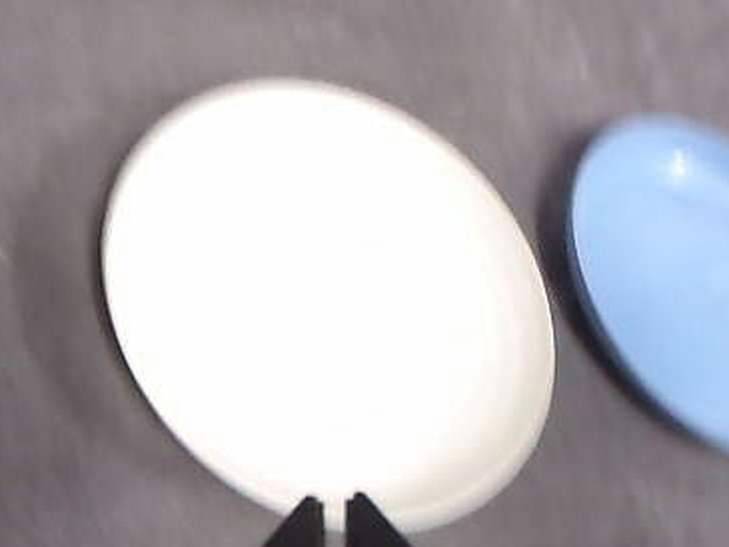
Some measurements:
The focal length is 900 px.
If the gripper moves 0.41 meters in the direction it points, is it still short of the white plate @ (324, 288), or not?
no
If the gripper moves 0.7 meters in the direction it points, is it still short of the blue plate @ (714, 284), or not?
no
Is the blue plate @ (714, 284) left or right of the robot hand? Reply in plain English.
That's right.
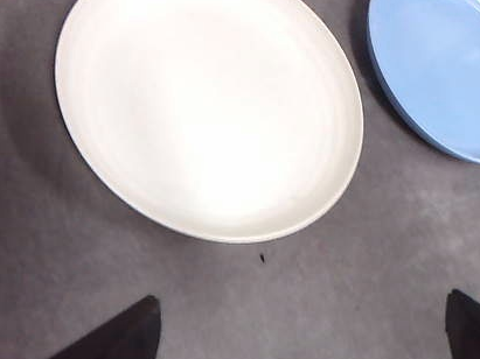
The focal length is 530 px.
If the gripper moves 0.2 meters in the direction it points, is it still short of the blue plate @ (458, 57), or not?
yes
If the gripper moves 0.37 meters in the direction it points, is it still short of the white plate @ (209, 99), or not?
no
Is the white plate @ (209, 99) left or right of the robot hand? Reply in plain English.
That's left.
